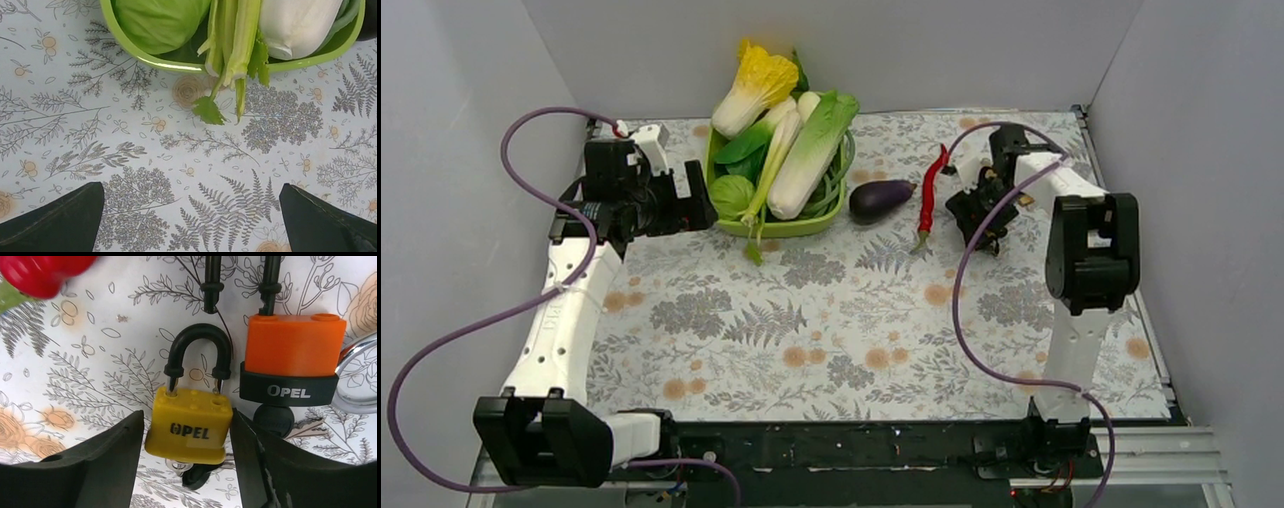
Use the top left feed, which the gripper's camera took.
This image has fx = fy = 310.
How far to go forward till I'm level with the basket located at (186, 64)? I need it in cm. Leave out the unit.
15.5
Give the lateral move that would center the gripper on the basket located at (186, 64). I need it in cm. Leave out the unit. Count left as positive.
+0.7
